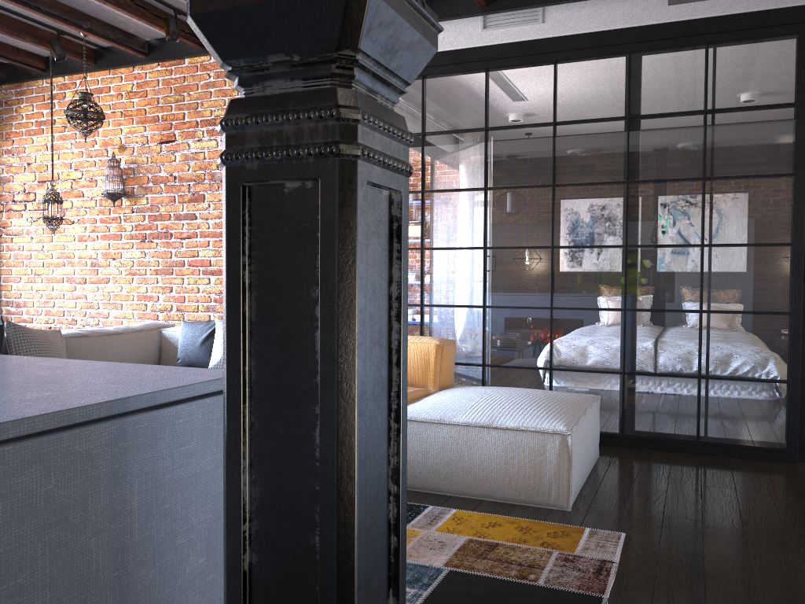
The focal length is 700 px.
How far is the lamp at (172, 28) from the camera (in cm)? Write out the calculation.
Edge pixels: (170, 15), (172, 42)
Actual size ≈ 17.5 cm
Apparent size = √((172 - 170)² + (42 - 15)²) = 27 px
Depth = focal length · actual size / apparent size = 700 · 17.5 / 27 = 453.7 cm
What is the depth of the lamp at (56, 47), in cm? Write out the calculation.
Edge pixels: (52, 37), (61, 61)
Actual size ≈ 17.9 cm
Apparent size = √((61 - 52)² + (61 - 37)²) = 26 px
Depth = focal length · actual size / apparent size = 700 · 17.9 / 26 = 481.9 cm
